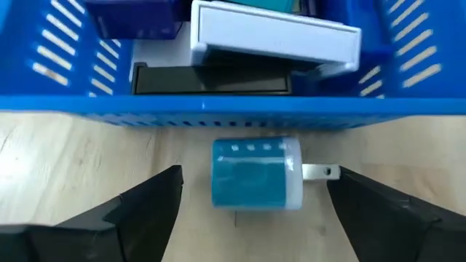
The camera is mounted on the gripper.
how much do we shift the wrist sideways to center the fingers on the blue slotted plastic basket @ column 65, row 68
Around 7.8 centimeters to the left.

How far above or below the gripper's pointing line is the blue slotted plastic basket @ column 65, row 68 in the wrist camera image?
It's 4.8 centimeters up.

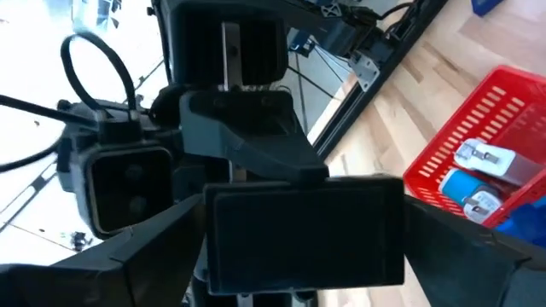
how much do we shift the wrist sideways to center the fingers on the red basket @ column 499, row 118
Around 22.7 centimeters to the right.

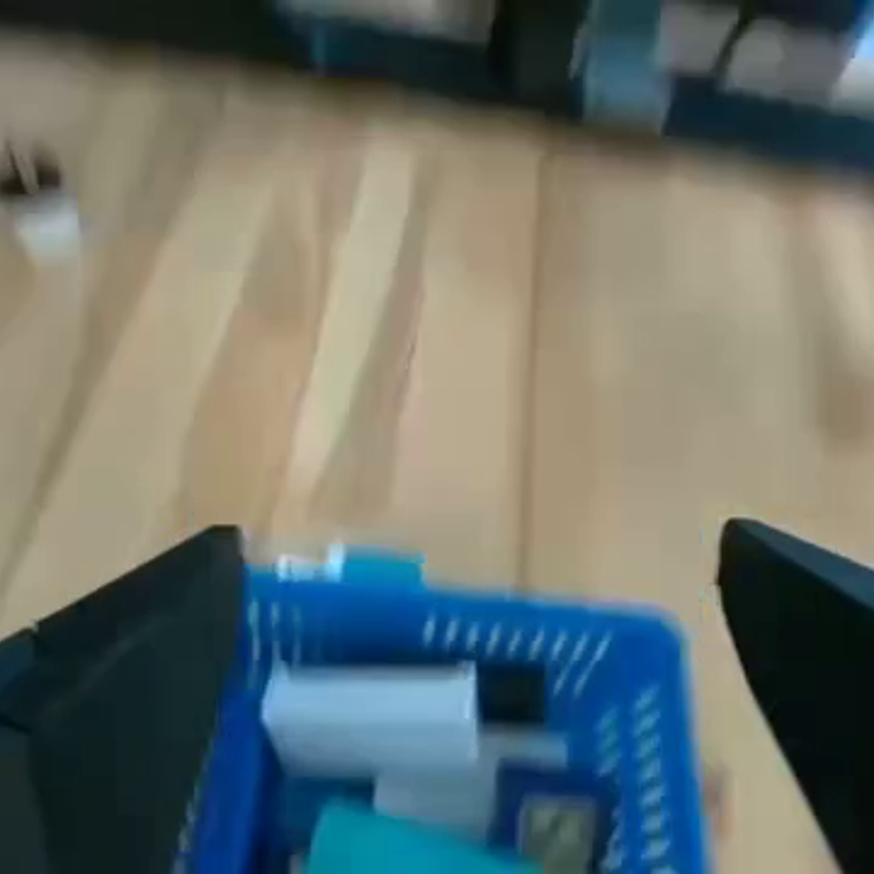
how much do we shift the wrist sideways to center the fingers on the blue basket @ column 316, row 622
Around 4.4 centimeters to the left.

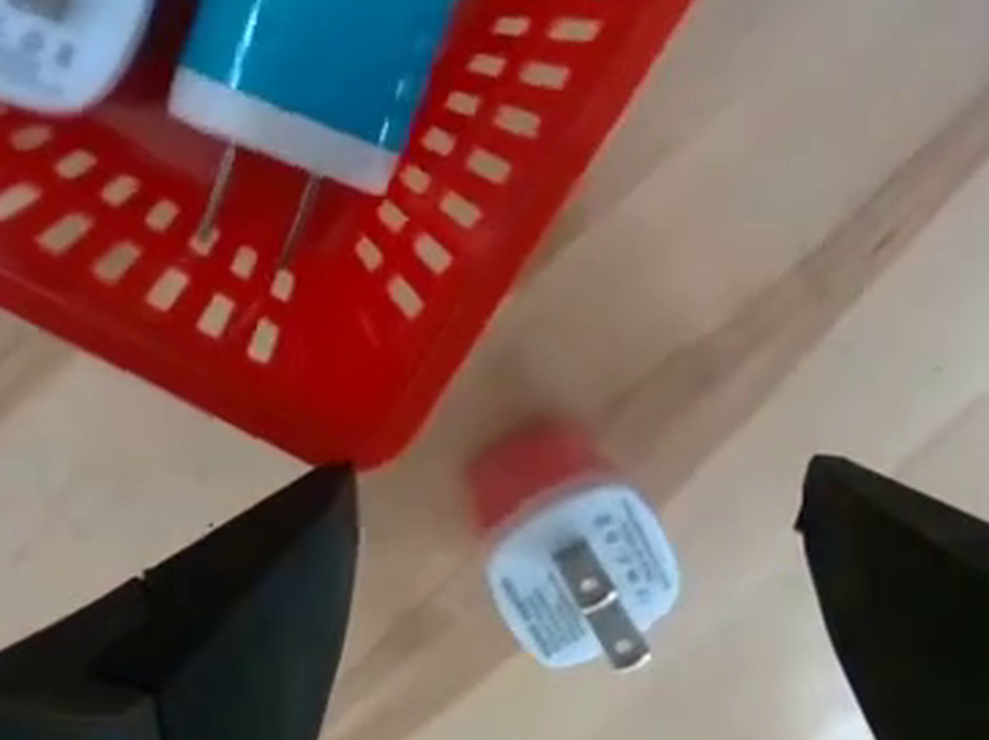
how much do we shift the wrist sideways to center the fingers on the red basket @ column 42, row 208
Around 7.3 centimeters to the left.

